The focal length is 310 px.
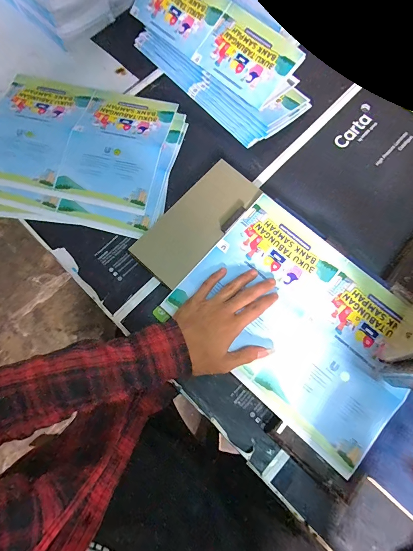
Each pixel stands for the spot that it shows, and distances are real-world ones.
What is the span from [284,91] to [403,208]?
0.28 metres

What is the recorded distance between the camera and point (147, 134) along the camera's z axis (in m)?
0.50

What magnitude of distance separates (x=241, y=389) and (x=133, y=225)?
0.934ft

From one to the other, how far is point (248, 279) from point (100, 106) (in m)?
0.41

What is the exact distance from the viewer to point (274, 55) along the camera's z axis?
47.8 cm

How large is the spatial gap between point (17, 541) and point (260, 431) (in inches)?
10.76

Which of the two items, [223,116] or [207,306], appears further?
[223,116]

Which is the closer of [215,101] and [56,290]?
[215,101]

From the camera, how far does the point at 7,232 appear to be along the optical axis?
1336mm

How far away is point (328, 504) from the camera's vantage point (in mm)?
390

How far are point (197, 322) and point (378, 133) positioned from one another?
17.92 inches

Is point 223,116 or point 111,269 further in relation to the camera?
point 223,116

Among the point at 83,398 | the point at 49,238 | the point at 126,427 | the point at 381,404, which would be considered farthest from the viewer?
the point at 49,238

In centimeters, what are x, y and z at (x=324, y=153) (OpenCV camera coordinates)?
(19.8, -20.7, 51.3)

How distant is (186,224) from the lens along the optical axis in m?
0.44

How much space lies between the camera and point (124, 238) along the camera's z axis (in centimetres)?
46.8

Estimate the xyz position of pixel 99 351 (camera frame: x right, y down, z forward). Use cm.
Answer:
(-11.9, 8.4, 34.1)

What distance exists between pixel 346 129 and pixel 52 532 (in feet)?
2.12

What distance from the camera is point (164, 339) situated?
1.165 feet

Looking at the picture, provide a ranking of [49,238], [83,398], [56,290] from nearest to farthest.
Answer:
[83,398]
[49,238]
[56,290]

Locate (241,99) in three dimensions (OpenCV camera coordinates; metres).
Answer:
(0.057, -0.287, 0.490)

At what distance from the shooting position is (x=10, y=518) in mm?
227

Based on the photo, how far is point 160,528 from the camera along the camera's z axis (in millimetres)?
418
